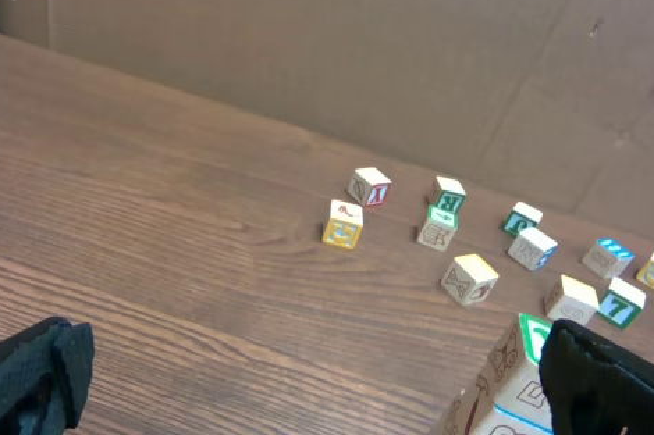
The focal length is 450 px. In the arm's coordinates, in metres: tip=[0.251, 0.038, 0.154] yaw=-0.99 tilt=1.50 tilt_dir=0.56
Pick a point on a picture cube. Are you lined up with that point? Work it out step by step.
Picture cube: pixel (370, 184)
Where the gripper would land if lowered straight down: below the picture
Error right in the picture ≈ 0.115 m
Error up in the picture ≈ 0.345 m
Picture right, in the arm's axes = (cos(yaw), sin(yaw)) = (cos(-0.99), sin(-0.99)) = (0.549, -0.836)
Picture up, in the arm's axes = (-sin(yaw), cos(yaw)) = (0.836, 0.549)
Move = error right × picture right + error up × picture up = 0.115 × (0.549, -0.836) + 0.345 × (0.836, 0.549) = (0.352, 0.093) m
Target = tip + move = (0.251, 0.038) + (0.352, 0.093) = (0.603, 0.131) m
Length of the move = √(0.352² + 0.093²) = 0.364 m
Lined up (within 0.02 m)? 0.364 ≥ 0.02, so no
